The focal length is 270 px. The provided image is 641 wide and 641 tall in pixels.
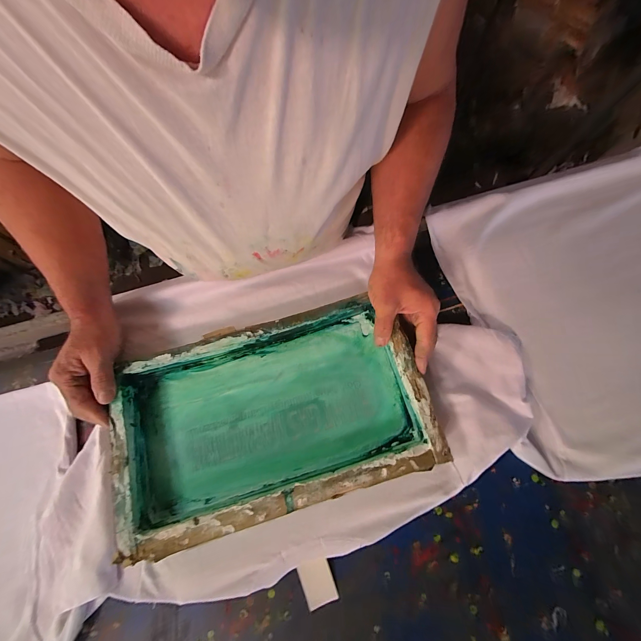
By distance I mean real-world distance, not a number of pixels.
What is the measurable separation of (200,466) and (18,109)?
391 mm

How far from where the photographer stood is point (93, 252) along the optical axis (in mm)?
390

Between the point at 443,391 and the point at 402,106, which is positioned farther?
the point at 443,391

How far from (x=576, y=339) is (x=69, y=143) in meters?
0.650

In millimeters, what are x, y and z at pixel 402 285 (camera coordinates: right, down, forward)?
(106, -45, 354)

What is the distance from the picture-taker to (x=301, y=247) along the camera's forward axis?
36.6cm

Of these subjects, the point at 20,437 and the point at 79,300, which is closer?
the point at 79,300

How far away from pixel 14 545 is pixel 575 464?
0.759 meters

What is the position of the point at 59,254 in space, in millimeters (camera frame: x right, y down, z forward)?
(-337, -85, 355)

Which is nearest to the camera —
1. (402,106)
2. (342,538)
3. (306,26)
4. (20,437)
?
(306,26)

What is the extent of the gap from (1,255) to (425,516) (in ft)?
5.682

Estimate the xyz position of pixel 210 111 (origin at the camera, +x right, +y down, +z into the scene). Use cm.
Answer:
(-7.8, -14.9, 19.6)

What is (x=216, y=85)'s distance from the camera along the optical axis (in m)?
0.181

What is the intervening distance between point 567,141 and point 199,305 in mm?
2026

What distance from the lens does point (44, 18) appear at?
147mm

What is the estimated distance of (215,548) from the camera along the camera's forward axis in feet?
1.124

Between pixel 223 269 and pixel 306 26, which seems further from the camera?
pixel 223 269

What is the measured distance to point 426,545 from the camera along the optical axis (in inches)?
14.38

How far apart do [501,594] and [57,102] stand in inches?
26.04

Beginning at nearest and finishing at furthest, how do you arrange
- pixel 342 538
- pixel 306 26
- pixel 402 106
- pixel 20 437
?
pixel 306 26, pixel 402 106, pixel 342 538, pixel 20 437

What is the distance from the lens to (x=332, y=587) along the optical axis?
1.152ft

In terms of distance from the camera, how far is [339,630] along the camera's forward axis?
0.337 meters

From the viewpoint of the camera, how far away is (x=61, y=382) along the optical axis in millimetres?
341
